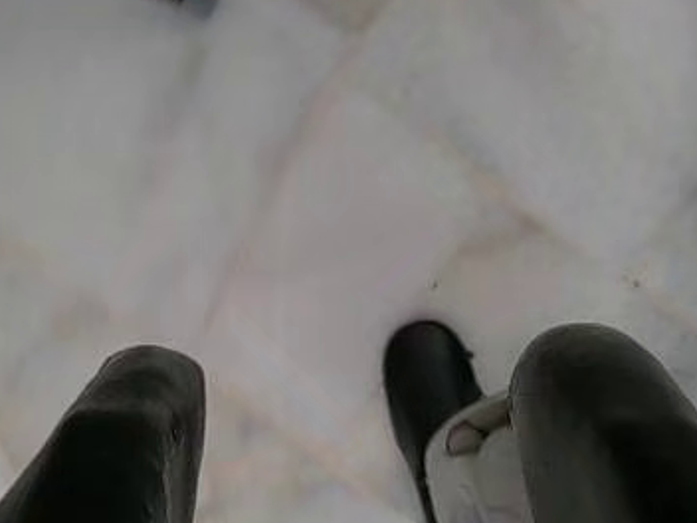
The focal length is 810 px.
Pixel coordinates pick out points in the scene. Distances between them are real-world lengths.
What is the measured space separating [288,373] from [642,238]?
0.945ft

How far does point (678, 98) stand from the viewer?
2.054ft

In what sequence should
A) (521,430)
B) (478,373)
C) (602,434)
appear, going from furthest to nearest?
(478,373) → (521,430) → (602,434)

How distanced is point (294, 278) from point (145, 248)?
0.12m

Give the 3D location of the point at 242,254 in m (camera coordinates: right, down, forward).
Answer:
(-0.083, -0.005, 0.632)

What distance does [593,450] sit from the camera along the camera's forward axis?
0.258 ft

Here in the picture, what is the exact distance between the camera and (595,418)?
0.263 ft

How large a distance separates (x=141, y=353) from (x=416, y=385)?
0.52 m

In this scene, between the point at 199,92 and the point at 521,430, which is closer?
the point at 521,430

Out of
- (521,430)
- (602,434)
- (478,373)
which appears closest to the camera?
(602,434)

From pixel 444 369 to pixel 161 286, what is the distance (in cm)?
23.0

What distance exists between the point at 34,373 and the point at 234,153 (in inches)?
9.44

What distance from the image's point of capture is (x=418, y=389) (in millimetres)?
604

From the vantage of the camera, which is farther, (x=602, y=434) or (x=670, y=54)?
(x=670, y=54)

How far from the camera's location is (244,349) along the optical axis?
2.066ft

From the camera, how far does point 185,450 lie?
0.09 m

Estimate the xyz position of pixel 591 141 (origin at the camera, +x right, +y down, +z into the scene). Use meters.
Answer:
(0.181, -0.089, 0.627)

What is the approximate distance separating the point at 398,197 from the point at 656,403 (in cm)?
55.2

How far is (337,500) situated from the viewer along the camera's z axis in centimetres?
62.1

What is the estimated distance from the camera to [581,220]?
0.62 meters

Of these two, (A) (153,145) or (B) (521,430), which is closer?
(B) (521,430)

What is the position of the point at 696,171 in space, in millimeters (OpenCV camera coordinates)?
(259, -66, 625)

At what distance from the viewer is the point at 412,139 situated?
630mm
